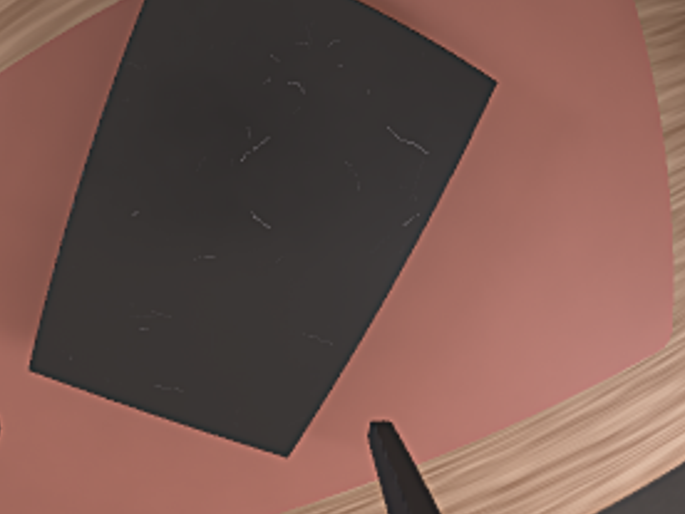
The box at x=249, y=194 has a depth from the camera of 205 millimeters.
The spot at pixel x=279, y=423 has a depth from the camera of 246 millimeters.
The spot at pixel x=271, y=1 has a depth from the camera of 182 millimeters.
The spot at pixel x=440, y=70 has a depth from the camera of 204 millimeters.
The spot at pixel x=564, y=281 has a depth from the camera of 286 millimeters.
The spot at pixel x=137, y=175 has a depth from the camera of 193 millimeters.
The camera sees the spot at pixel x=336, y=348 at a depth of 237 millimeters.
